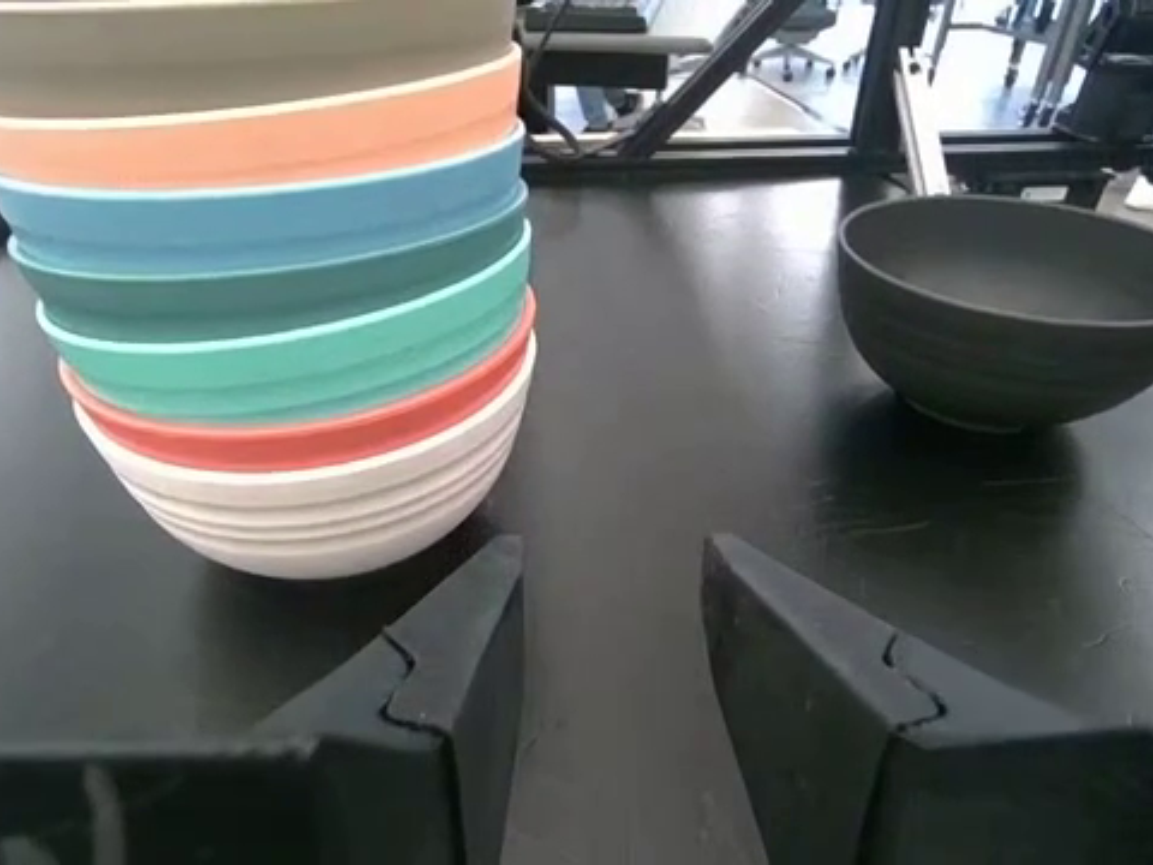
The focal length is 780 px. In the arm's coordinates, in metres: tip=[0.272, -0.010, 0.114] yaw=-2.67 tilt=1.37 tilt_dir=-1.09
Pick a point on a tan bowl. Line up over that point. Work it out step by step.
Tan bowl: pixel (46, 58)
Where the gripper would land: below the picture
Error right in the picture ≈ -0.106 m
Error up in the picture ≈ 0.080 m
Picture right, in the arm's axes = (cos(yaw), sin(yaw)) = (cos(-2.67), sin(-2.67)) = (-0.891, -0.454)
Picture up, in the arm's axes = (-sin(yaw), cos(yaw)) = (0.454, -0.891)
Move = error right · picture right + error up · picture up = -0.106 · (-0.891, -0.454) + 0.080 · (0.454, -0.891) = (0.131, -0.023) m
Goal = tip + move = (0.272, -0.010) + (0.131, -0.023) = (0.403, -0.033) m
Length of the move = √(0.131² + (-0.023)²) = 0.133 m
Already lined up (within 0.02 m)? 0.133 ≥ 0.02, so no
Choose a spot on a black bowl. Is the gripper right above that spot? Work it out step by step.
Black bowl: pixel (1034, 325)
Where the gripper would land: below the picture
Error right in the picture ≈ 0.162 m
Error up in the picture ≈ 0.172 m
Picture right, in the arm's axes = (cos(yaw), sin(yaw)) = (cos(-2.67), sin(-2.67)) = (-0.891, -0.454)
Picture up, in the arm's axes = (-sin(yaw), cos(yaw)) = (0.454, -0.891)
Move = error right · picture right + error up · picture up = 0.162 · (-0.891, -0.454) + 0.172 · (0.454, -0.891) = (-0.066, -0.227) m
Goal = tip + move = (0.272, -0.010) + (-0.066, -0.227) = (0.206, -0.237) m
Length of the move = √((-0.066)² + (-0.227)²) = 0.236 m
Lined up (within 0.02 m)? 0.236 ≥ 0.02, so no
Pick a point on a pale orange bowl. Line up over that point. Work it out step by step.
Pale orange bowl: pixel (421, 121)
Where the gripper would land: below the picture
Error right in the picture ≈ -0.039 m
Error up in the picture ≈ 0.100 m
Picture right, in the arm's axes = (cos(yaw), sin(yaw)) = (cos(-2.67), sin(-2.67)) = (-0.891, -0.454)
Picture up, in the arm's axes = (-sin(yaw), cos(yaw)) = (0.454, -0.891)
Move = error right · picture right + error up · picture up = -0.039 · (-0.891, -0.454) + 0.100 · (0.454, -0.891) = (0.080, -0.071) m
Goal = tip + move = (0.272, -0.010) + (0.080, -0.071) = (0.352, -0.081) m
Length of the move = √(0.080² + (-0.071)²) = 0.107 m
Already lined up (within 0.02 m)? 0.107 ≥ 0.02, so no
